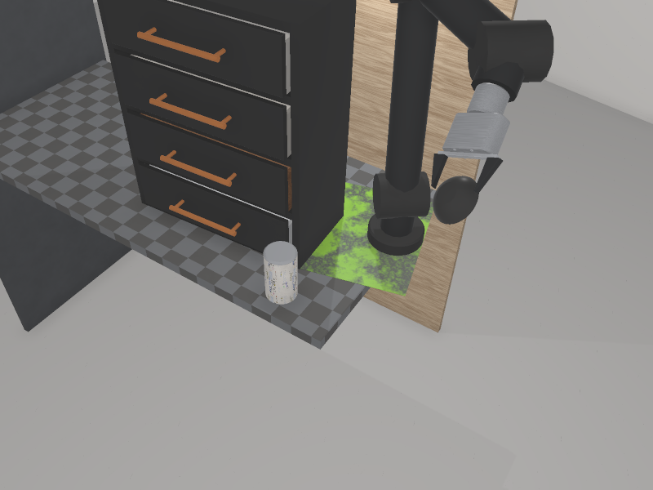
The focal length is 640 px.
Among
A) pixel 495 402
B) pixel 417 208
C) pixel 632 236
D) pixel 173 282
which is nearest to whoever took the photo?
pixel 417 208

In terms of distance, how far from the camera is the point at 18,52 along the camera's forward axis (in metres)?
1.76

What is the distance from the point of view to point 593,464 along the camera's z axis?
1908mm

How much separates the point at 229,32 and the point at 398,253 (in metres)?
0.60

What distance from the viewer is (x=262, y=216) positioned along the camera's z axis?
1.31 m

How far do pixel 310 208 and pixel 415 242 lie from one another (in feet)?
0.83

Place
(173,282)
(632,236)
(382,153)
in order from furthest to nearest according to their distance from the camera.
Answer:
1. (632,236)
2. (173,282)
3. (382,153)

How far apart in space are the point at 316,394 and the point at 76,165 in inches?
39.40

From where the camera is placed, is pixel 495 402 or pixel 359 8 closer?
pixel 359 8

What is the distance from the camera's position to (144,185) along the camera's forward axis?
145.4 cm

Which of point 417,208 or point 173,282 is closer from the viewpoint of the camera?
point 417,208

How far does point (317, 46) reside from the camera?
3.569 ft

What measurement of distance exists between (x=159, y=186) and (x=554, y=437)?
1.39 metres

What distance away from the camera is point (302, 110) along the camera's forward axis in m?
1.12

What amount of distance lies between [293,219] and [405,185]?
0.24 m

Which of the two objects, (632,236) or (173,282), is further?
(632,236)

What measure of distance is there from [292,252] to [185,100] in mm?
351

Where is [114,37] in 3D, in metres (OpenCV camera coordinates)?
(-0.397, -0.389, 1.208)

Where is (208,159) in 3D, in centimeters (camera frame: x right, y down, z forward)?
(-23.6, -17.1, 129.0)

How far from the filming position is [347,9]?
1.14 m

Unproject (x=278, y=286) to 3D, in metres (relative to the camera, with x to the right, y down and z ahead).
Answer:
(-0.094, 0.081, 1.266)

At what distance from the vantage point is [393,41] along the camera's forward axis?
1.67 metres

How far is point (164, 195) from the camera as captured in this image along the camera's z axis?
1.44 m
